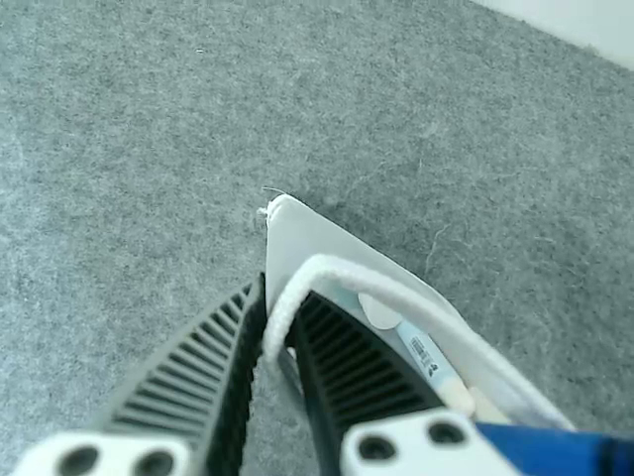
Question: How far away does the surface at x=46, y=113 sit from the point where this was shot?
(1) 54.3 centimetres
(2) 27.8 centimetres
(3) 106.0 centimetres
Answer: (2) 27.8 centimetres

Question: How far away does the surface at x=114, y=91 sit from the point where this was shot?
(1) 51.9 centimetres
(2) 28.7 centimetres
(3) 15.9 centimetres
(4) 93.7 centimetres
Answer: (2) 28.7 centimetres

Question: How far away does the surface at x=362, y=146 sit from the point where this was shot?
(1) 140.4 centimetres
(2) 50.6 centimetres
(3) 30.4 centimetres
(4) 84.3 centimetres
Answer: (3) 30.4 centimetres

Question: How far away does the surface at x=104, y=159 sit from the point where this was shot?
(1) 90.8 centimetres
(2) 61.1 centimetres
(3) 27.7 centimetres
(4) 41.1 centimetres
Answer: (3) 27.7 centimetres

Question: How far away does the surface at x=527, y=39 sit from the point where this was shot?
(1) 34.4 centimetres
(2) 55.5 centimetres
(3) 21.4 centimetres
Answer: (1) 34.4 centimetres

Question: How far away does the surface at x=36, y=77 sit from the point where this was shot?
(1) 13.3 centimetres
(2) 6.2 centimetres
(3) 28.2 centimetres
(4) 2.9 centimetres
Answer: (3) 28.2 centimetres

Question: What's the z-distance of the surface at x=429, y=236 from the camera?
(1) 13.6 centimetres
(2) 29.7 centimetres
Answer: (2) 29.7 centimetres

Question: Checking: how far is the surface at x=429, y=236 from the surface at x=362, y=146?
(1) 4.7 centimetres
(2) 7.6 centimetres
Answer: (2) 7.6 centimetres

